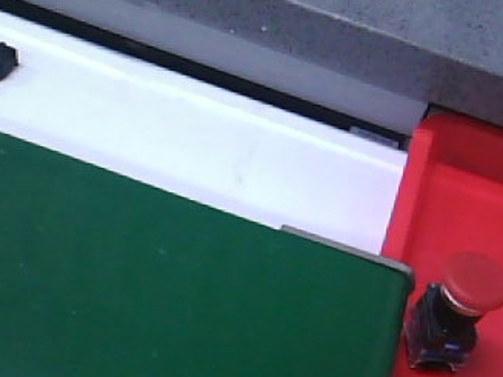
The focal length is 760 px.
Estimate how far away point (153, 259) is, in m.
0.392
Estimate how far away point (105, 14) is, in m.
0.568
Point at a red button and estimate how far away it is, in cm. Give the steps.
Location: (474, 280)
Opposite edges: (461, 252), (490, 310)
Apparent size = sqrt((490 - 461)^2 + (310 - 252)^2) = 65 px
Physical size: about 3.5 cm
Distance = focal length * physical size / apparent size = 760 * 3.5 / 65 = 40.9 cm
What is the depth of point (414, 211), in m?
0.500
